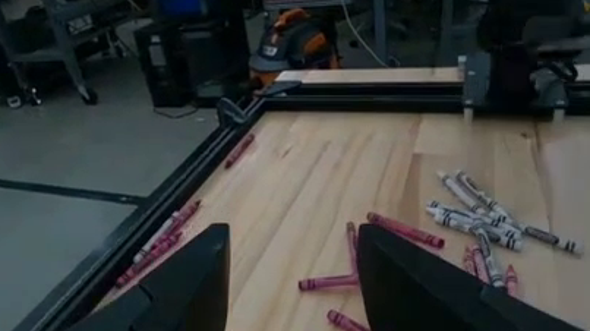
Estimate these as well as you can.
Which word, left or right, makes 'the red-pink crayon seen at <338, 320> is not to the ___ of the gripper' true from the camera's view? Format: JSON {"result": "left"}
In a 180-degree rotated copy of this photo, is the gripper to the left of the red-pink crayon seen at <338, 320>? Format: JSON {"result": "no"}
